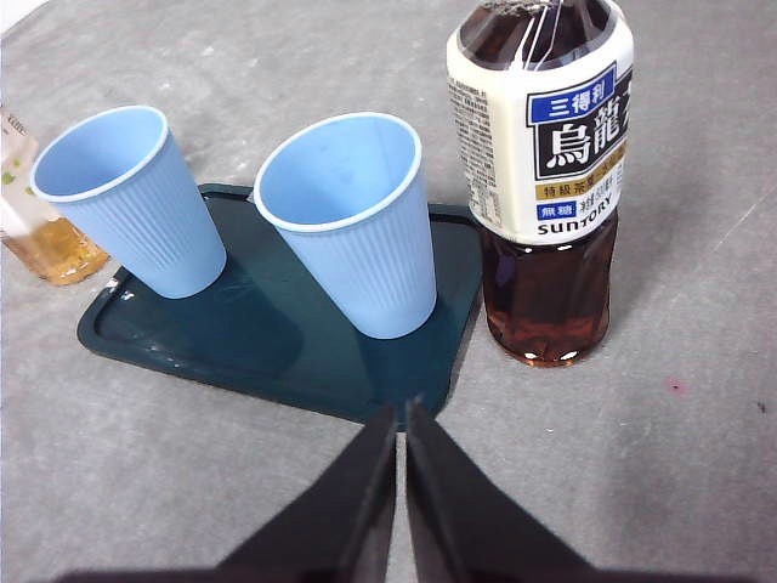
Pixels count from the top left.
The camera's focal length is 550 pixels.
Q: With focus locked on the blue cup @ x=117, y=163, does the dark tea bottle @ x=538, y=67 sit behind the focus or in front of the focus?
A: In front of the focus
Q: After rotating the image a quarter turn to the left, would the blue cup sit above or below the dark tea bottle @ x=538, y=67?
A: Below
Q: Is the blue cup the wrong answer to 'which is more to the left in this image, the blue cup or the dark tea bottle @ x=538, y=67?'
A: No
Q: Which direction should the blue cup be pushed, away from the camera or toward the camera, so it ends up the same distance from the lens as the dark tea bottle @ x=538, y=67?
A: Toward the camera
